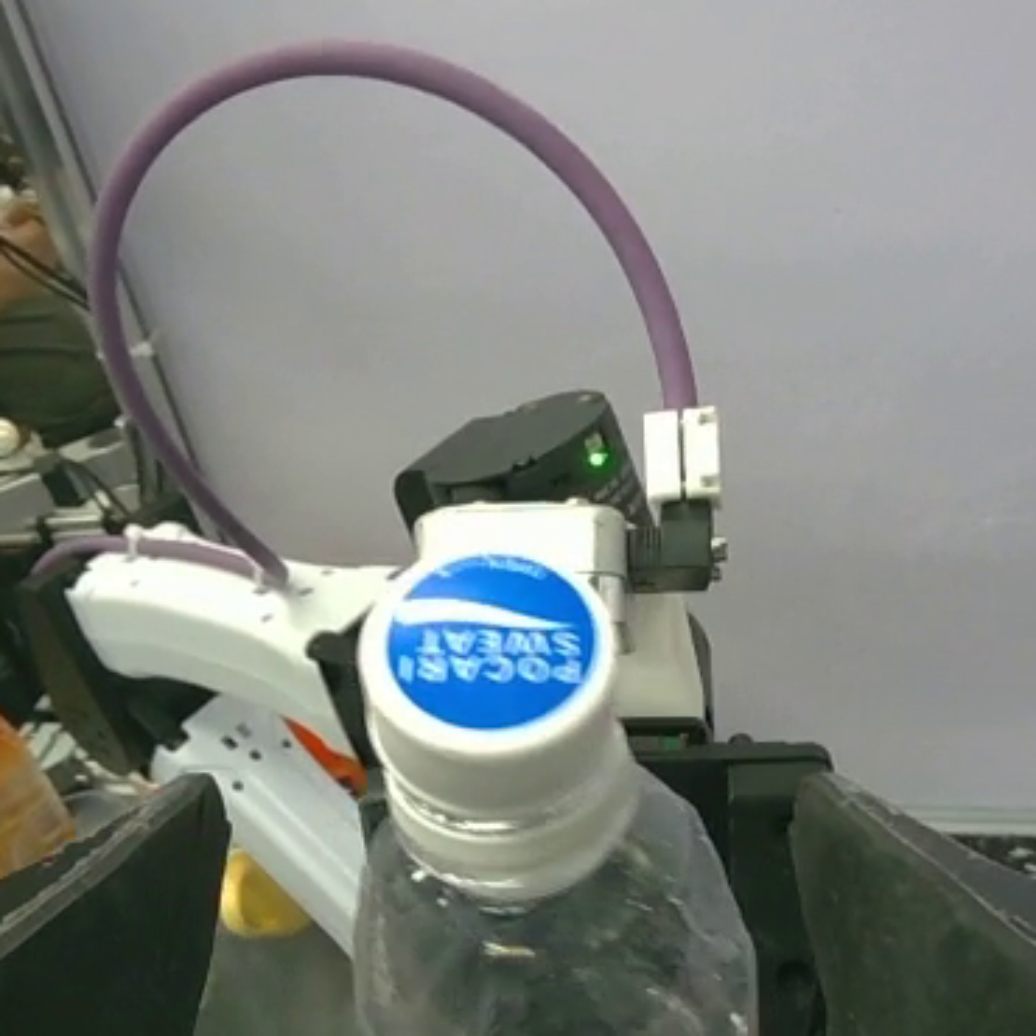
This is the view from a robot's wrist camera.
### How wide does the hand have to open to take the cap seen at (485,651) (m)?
~0.027 meters.

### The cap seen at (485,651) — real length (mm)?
~42 millimeters.

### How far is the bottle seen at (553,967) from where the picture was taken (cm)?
~14.5 centimeters.

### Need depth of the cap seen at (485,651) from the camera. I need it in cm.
~12.3 centimeters.

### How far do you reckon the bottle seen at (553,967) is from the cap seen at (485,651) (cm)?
~4.8 centimeters.

